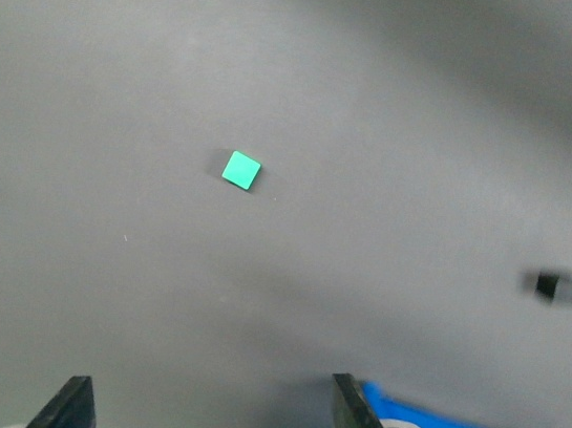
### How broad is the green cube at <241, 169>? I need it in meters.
I'd estimate 0.037 m.

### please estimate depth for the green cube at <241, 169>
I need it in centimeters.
That's 51.9 cm.

